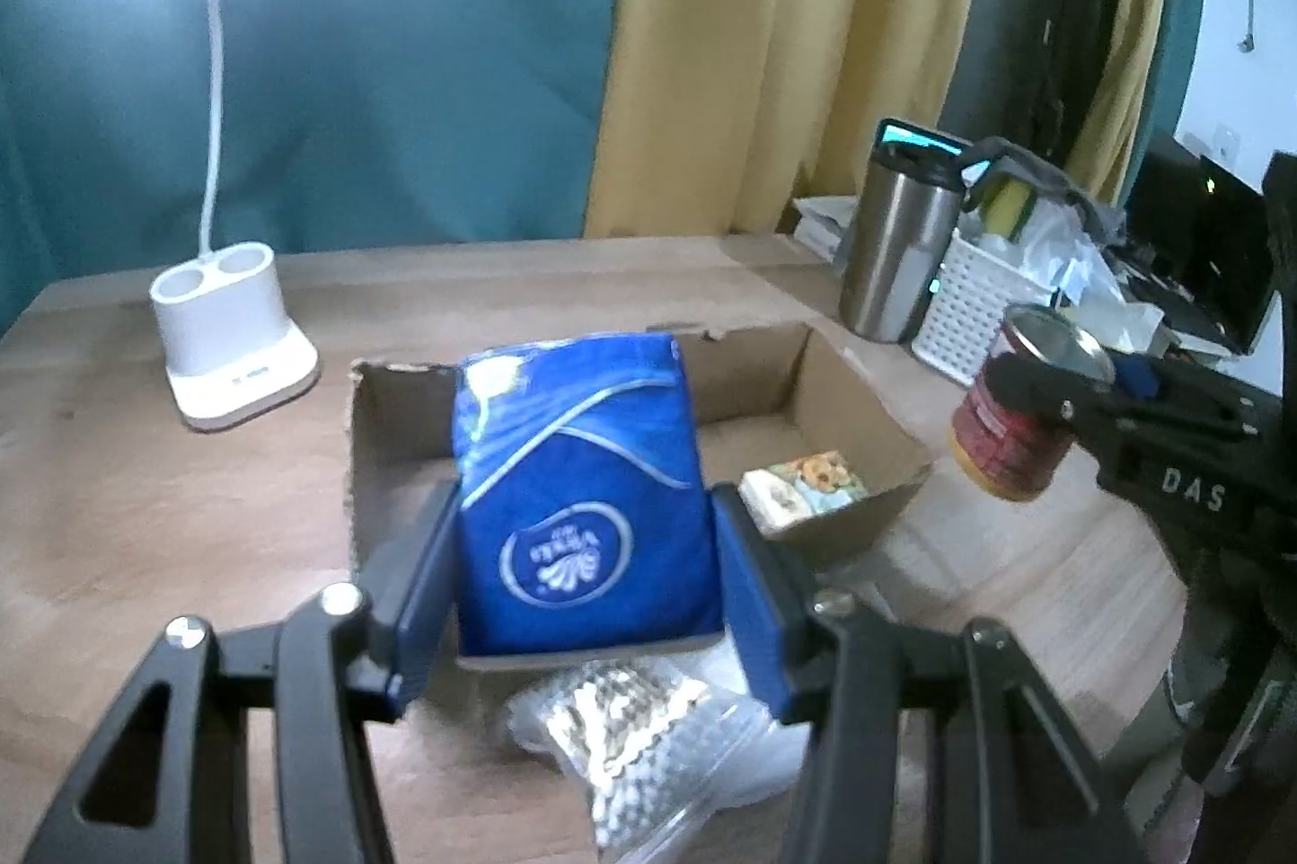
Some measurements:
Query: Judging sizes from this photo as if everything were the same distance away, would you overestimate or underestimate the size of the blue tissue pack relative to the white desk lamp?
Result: Overestimate.
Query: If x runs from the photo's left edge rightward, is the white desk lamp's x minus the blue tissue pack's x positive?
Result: No.
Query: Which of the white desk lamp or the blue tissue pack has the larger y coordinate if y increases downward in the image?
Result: The blue tissue pack.
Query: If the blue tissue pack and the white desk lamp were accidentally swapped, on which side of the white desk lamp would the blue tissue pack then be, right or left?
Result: Left.
